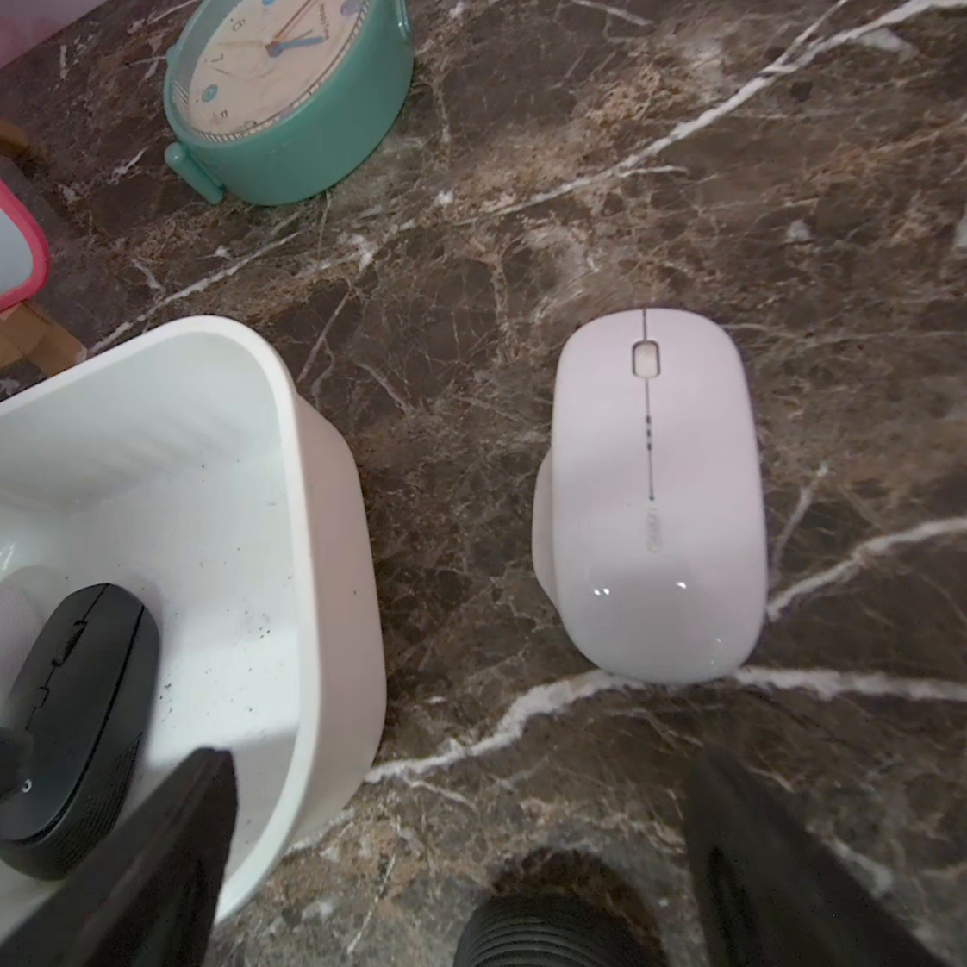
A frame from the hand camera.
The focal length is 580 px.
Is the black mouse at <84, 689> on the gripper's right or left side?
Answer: left
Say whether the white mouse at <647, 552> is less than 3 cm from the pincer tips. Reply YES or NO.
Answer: NO
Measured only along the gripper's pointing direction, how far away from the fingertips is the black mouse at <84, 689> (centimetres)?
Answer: 9.2 cm
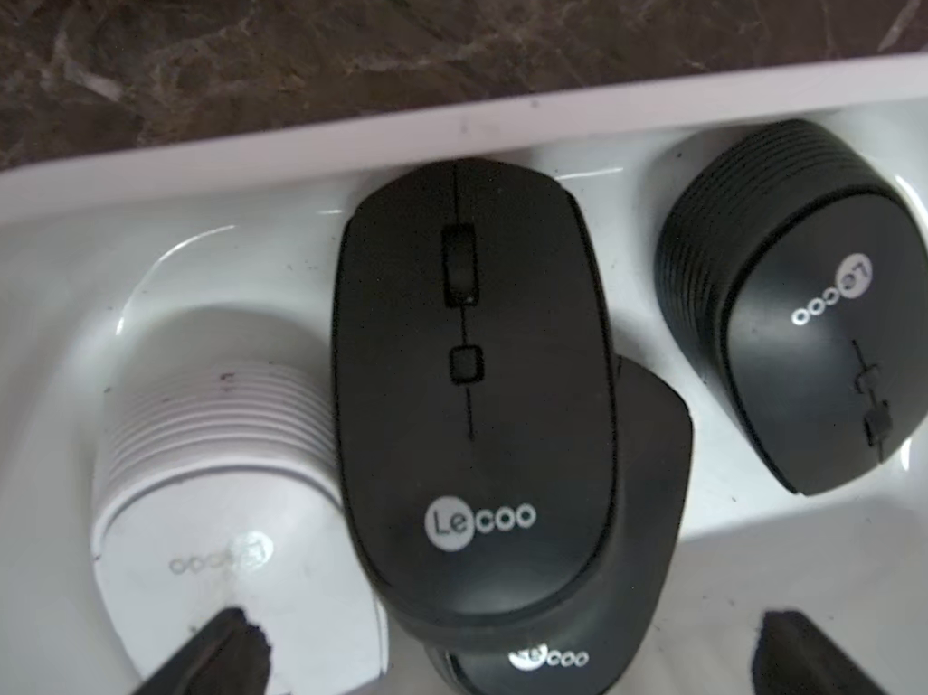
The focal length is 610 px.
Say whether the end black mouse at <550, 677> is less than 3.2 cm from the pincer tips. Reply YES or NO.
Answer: NO
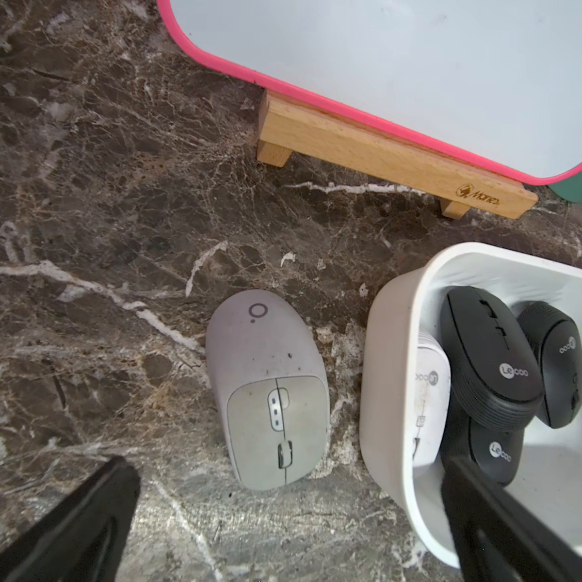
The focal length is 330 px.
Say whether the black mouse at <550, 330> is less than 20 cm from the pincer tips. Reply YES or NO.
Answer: NO
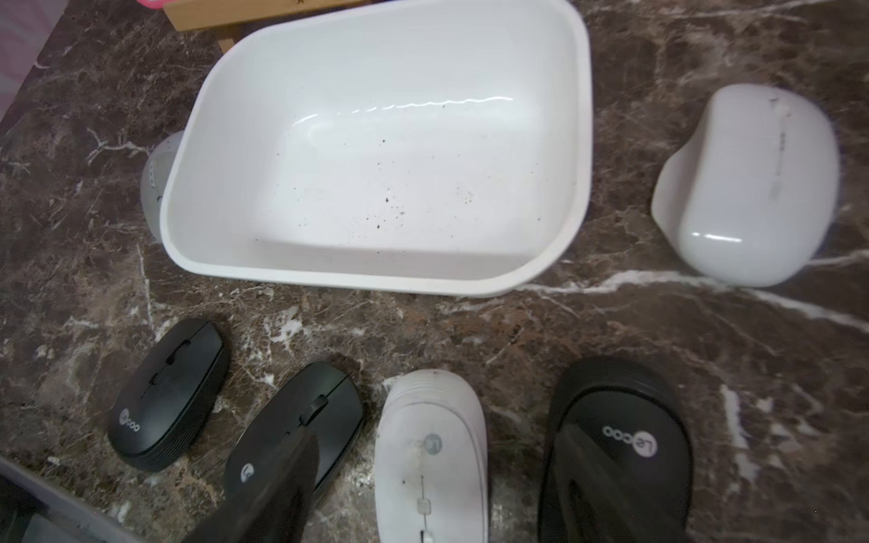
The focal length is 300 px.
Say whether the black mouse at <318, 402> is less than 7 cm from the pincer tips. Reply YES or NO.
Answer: NO
